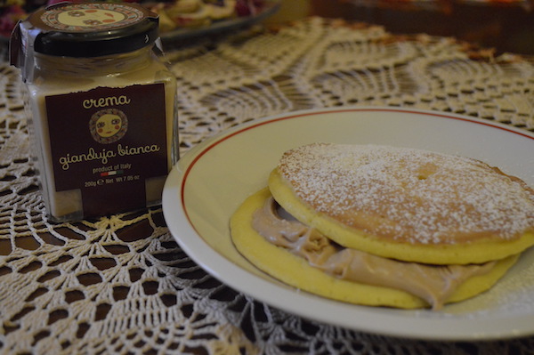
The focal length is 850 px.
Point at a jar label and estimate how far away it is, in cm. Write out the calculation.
Position in the image: (110, 145)
Opposite edges: (101, 88), (119, 211)
Span in pixels = sqrt((119 - 101)^2 + (211 - 88)^2) = 124 px
Physical span: about 6.0 cm
Distance = focal length * physical span / span in pixels = 850 * 6.0 / 124 = 41.1 cm
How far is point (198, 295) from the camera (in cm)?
36.9
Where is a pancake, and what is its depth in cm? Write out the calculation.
Position in the image: (385, 223)
Opposite edges: (230, 221), (532, 229)
Span in pixels = sqrt((532 - 230)^2 + (229 - 221)^2) = 302 px
Physical span: about 13.1 cm
Distance = focal length * physical span / span in pixels = 850 * 13.1 / 302 = 36.9 cm
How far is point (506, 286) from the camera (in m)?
0.36
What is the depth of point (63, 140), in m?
0.40
